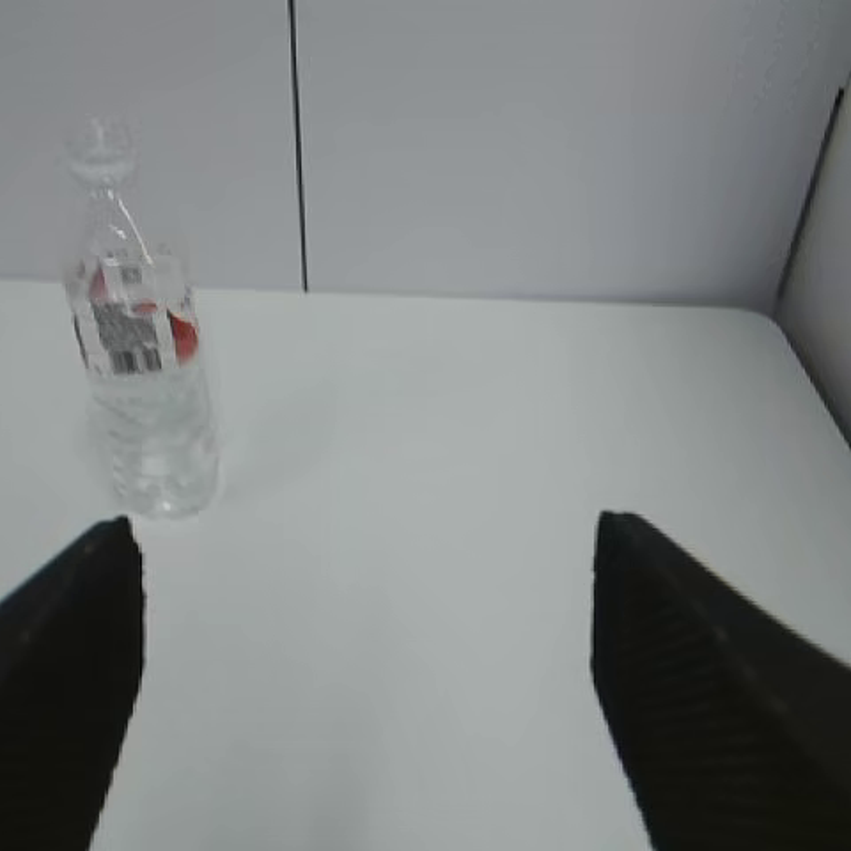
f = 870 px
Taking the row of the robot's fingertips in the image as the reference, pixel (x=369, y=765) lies below it.
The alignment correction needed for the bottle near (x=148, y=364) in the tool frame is 10.9 centimeters left and 10.5 centimeters down.
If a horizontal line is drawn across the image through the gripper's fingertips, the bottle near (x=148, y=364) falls above it.
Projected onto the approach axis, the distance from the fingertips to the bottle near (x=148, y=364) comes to 33.2 centimeters.
